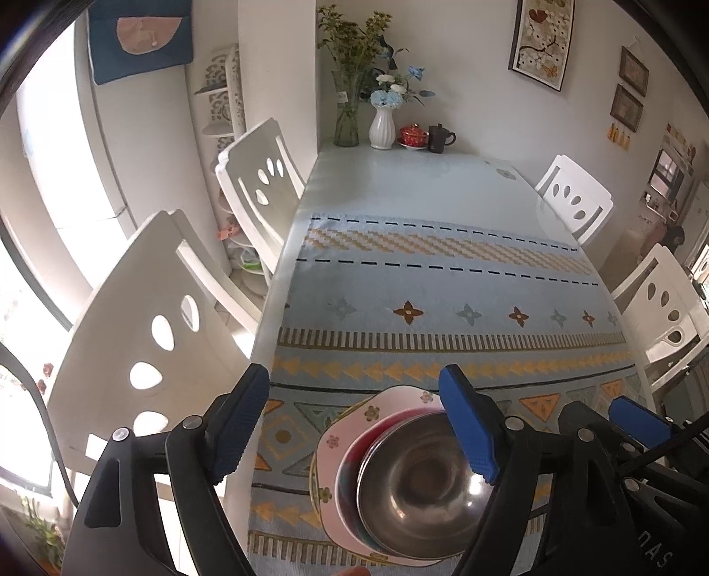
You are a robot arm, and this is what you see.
Which is closest to the camera between the steel bowl @ (421, 483) and the pink flowered plate @ (350, 426)?
A. the steel bowl
B. the pink flowered plate
Answer:
A
Estimate the distance that separates the spot at pixel (313, 441) and the dark mug @ (439, 138).
A. 71 cm
B. 100 cm
Answer:
B
farther from camera: the white table @ (399, 182) than the dark mug @ (439, 138)?
A. Yes
B. No
Answer:
B
hey which is further back, the spot at pixel (474, 433) or the patterned blue cloth @ (443, 284)
A. the patterned blue cloth @ (443, 284)
B. the spot at pixel (474, 433)
Answer:
A
depth of the spot at pixel (458, 385)
A. 9 cm
B. 5 cm
C. 19 cm
D. 38 cm
Answer:
A
